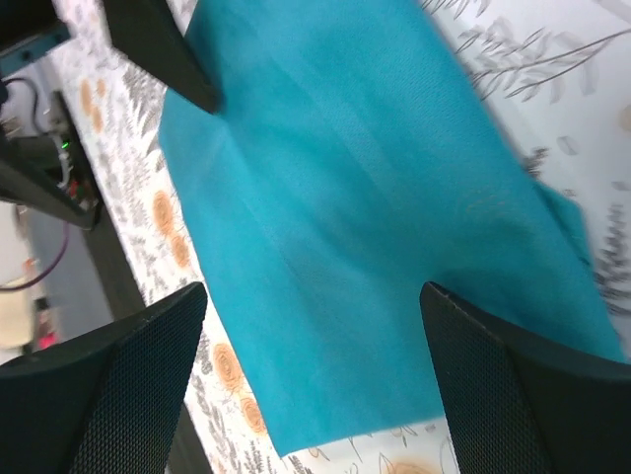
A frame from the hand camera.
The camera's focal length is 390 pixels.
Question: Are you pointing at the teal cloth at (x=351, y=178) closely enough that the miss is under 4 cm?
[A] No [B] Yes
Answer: [B] Yes

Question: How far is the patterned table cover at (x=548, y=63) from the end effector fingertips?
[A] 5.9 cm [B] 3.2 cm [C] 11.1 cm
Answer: [C] 11.1 cm

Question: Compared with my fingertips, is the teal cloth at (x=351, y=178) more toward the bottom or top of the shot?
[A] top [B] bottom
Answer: [A] top

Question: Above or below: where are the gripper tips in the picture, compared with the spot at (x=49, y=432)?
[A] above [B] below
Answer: [A] above

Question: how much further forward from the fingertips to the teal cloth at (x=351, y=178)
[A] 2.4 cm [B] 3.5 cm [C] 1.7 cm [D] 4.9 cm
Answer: [D] 4.9 cm

